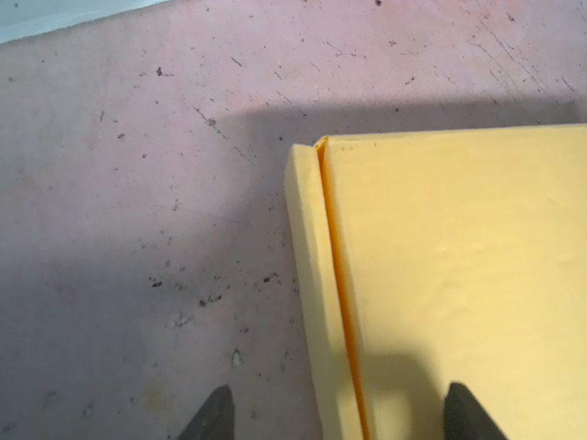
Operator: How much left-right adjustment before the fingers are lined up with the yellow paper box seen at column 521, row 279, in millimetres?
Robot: 56 millimetres to the right, more or less.
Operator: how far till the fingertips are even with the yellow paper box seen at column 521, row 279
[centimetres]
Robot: The yellow paper box seen at column 521, row 279: 3.1 centimetres.
